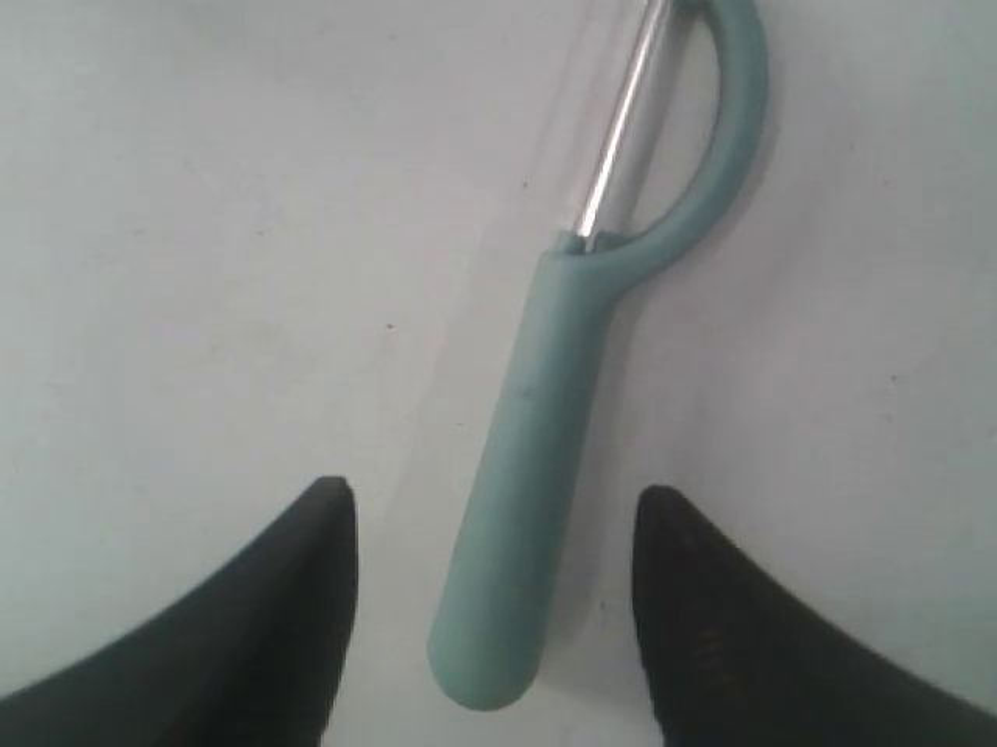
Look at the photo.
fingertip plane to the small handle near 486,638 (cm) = 2.5
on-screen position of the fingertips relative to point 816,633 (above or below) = above
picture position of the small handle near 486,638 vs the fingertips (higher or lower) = lower
